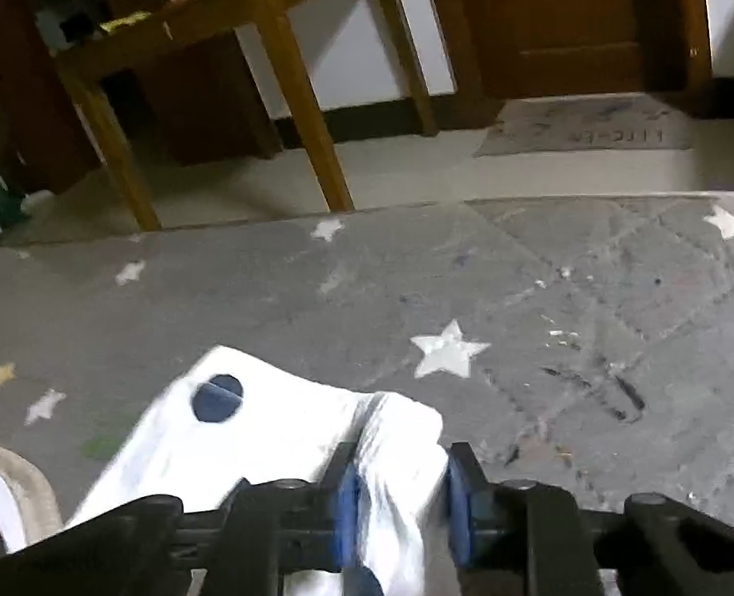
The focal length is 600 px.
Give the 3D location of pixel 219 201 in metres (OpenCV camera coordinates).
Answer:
(-0.574, -0.374, 2.233)

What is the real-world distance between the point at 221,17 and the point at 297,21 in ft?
2.85

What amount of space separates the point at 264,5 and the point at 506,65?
1.14 metres

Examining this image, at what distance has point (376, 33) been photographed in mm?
1967

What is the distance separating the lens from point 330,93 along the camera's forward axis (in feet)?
7.25

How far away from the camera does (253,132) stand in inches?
93.92

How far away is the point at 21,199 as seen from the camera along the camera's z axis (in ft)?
11.06

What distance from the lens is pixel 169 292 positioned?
0.33 meters

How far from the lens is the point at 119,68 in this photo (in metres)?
1.48

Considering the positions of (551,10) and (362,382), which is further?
(551,10)

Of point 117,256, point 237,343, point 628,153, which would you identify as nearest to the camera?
point 237,343

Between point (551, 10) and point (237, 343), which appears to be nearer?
point (237, 343)

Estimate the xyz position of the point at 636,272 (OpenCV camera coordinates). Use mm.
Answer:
(106, -11, 216)

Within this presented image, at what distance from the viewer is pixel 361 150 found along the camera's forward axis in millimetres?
2186

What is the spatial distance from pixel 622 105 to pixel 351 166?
99.1 cm

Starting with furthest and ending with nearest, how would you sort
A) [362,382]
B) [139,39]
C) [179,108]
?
[179,108] > [139,39] > [362,382]

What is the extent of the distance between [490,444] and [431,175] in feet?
5.71

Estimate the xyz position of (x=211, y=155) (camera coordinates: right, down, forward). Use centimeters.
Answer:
(-72.3, -66.0, 262.4)

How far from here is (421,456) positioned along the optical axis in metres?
0.13

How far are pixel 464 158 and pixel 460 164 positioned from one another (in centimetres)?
4.5

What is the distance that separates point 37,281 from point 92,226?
2.38m

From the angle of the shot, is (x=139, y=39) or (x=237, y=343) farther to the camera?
(x=139, y=39)

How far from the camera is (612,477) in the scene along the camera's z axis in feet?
0.50
